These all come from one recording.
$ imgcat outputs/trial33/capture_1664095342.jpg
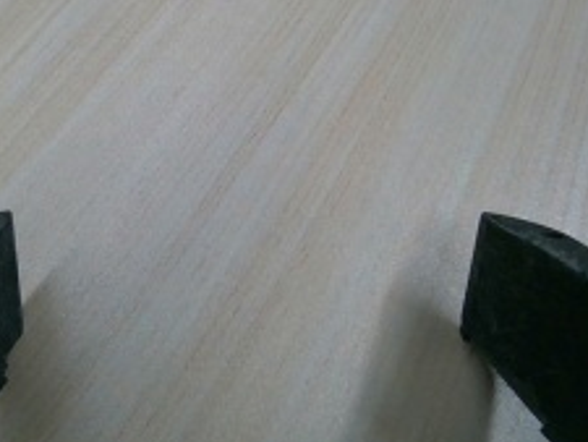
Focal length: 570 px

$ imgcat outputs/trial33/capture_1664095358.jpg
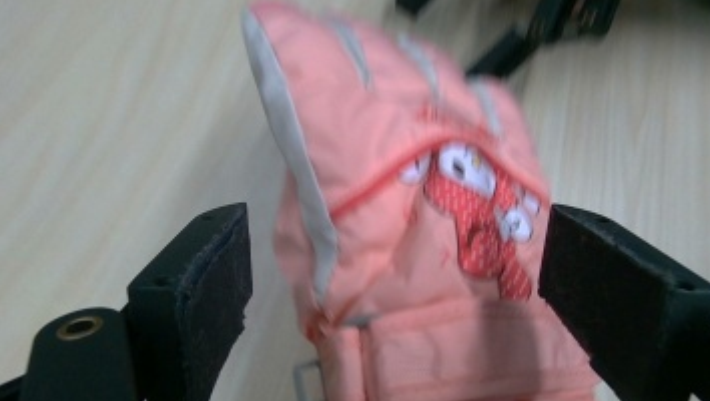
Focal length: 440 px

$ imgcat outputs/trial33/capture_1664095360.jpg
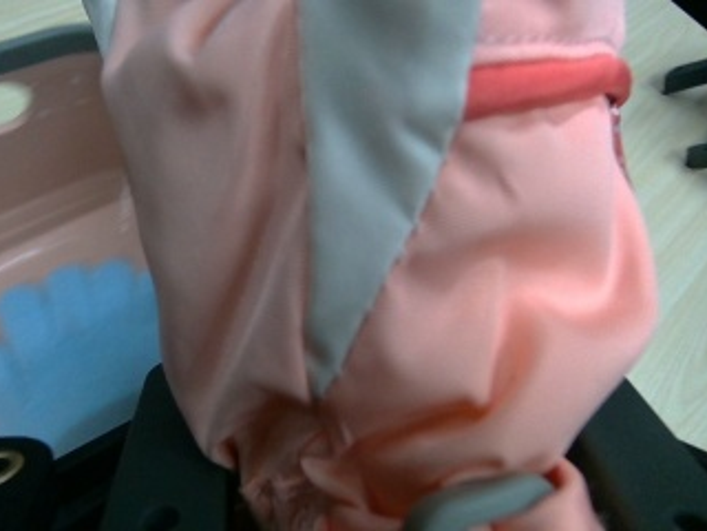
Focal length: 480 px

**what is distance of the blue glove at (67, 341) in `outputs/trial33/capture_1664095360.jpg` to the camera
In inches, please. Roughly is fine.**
8 inches

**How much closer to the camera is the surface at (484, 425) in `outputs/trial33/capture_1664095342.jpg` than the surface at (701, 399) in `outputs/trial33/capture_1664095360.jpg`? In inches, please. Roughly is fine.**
8 inches

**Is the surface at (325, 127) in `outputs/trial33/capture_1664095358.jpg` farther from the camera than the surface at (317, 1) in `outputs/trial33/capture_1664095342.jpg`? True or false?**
False

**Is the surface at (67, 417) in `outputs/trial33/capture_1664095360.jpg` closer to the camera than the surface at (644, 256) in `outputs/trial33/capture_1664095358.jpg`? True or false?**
False

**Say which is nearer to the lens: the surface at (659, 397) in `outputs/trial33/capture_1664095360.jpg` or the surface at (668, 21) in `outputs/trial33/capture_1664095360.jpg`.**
The surface at (659, 397) in `outputs/trial33/capture_1664095360.jpg`

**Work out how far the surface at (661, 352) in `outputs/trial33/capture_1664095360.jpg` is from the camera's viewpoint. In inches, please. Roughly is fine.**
13 inches

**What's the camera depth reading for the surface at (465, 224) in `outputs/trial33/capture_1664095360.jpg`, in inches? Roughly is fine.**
2 inches

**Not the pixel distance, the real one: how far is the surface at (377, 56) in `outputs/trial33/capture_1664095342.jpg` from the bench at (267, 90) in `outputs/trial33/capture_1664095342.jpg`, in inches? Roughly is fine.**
1 inch

